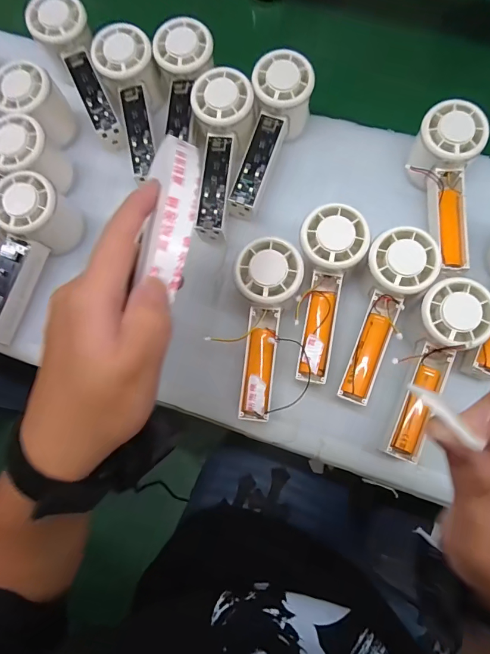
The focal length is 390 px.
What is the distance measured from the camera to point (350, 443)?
1.087ft

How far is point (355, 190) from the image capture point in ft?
1.295

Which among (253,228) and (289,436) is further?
(253,228)

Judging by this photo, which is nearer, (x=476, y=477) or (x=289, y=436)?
(x=476, y=477)

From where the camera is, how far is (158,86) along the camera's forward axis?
1.433 feet

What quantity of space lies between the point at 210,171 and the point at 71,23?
21.1 centimetres

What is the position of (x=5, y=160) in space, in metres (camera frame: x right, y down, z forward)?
(-0.216, -0.150, 0.378)

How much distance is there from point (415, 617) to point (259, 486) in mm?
236

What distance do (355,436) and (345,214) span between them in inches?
7.46

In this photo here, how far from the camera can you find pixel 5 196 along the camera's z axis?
36.0 cm

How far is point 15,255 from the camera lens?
0.361 m

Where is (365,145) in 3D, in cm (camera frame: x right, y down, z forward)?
(12.8, -18.9, 41.8)

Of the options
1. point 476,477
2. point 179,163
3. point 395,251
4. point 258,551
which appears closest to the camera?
point 476,477

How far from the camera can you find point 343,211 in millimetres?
331

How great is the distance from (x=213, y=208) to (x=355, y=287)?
152 mm

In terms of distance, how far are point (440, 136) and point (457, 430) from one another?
31.8 centimetres

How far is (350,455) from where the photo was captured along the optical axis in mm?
329

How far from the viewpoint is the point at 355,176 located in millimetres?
402

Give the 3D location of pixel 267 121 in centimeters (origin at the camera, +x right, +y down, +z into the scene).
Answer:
(2.3, -19.4, 38.6)

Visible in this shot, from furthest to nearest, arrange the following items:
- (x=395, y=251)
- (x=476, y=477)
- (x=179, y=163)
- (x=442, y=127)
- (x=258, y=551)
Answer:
(x=258, y=551), (x=442, y=127), (x=395, y=251), (x=179, y=163), (x=476, y=477)

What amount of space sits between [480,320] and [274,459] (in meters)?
0.303

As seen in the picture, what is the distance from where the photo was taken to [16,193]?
361 mm

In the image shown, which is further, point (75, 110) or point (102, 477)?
point (75, 110)
